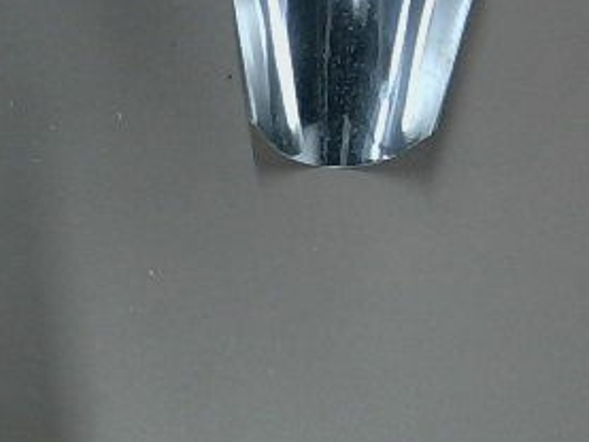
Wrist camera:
viewer distance to the spot at (x=320, y=145) ... 38.3 centimetres.
depth at the spot at (x=243, y=224) ... 38.7 centimetres.
the spot at (x=98, y=22) z-depth ... 38.5 centimetres.
depth of the spot at (x=551, y=226) ... 39.4 centimetres.
the spot at (x=166, y=173) z-depth ... 38.5 centimetres.
distance camera to the spot at (x=156, y=154) ... 38.5 centimetres.
true distance the spot at (x=243, y=224) to the spot at (x=320, y=145) ... 4.2 centimetres.
range to the spot at (x=62, y=11) ... 38.4 centimetres.
